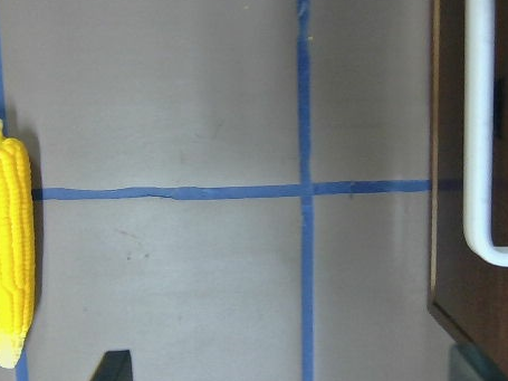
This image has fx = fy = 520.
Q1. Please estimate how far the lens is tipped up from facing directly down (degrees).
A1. 10

